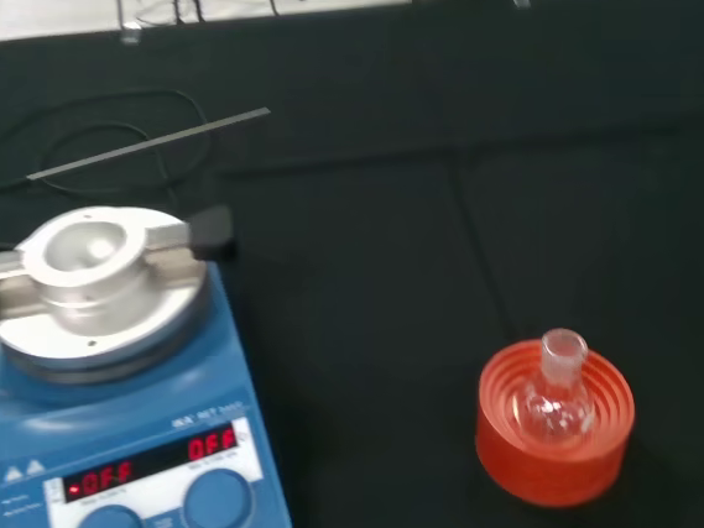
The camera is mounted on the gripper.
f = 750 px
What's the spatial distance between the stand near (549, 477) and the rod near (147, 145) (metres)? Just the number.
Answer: 0.522
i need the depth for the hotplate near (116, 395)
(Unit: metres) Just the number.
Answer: 0.479
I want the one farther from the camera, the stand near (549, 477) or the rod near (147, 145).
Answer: rod
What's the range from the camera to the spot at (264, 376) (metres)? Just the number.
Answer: 0.556
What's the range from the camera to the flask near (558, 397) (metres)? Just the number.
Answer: 0.454
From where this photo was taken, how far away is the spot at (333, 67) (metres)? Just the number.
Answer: 0.871
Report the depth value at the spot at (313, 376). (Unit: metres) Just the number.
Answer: 0.554
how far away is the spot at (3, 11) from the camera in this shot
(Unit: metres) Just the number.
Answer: 2.729
